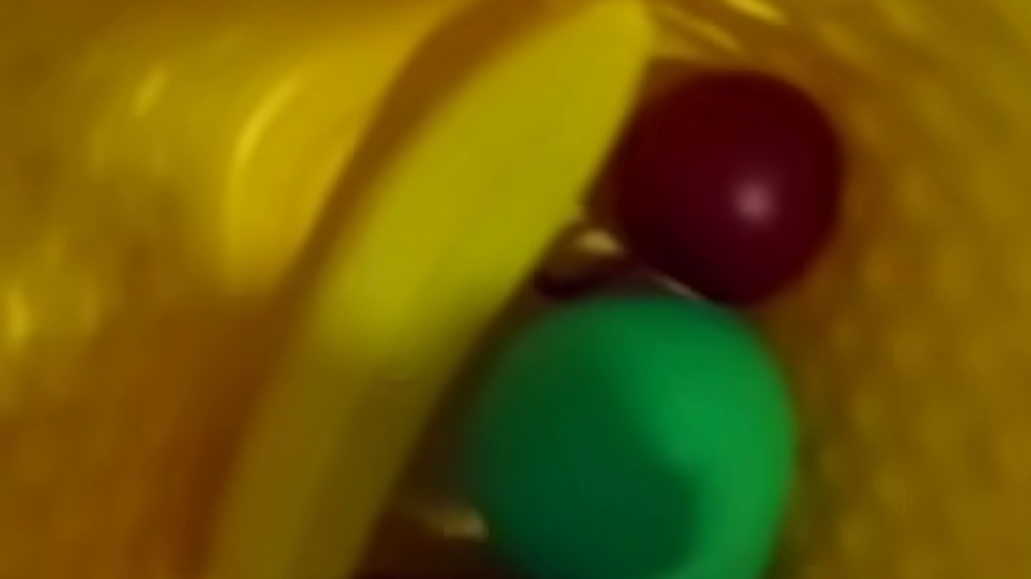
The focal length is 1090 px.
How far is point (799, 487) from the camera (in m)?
0.235
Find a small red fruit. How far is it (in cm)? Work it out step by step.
Location: (731, 184)
Edges: (628, 130), (831, 232)
Size in pixels = √((831 - 628)² + (232 - 130)²) = 227 px
Actual size ≈ 4.7 cm
Depth = focal length × actual size / size in pixels = 1090 × 4.7 / 227 = 22.6 cm
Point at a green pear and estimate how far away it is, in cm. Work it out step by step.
Location: (633, 459)
Edges: (465, 424), (792, 478)
Size in pixels = √((792 - 465)² + (478 - 424)²) = 331 px
Actual size ≈ 6.9 cm
Depth = focal length × actual size / size in pixels = 1090 × 6.9 / 331 = 22.7 cm
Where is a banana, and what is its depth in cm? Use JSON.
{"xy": [408, 296], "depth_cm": 21.9}
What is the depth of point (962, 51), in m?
0.169
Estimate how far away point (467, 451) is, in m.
0.225
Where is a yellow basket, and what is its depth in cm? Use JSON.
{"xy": [57, 408], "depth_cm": 17.8}
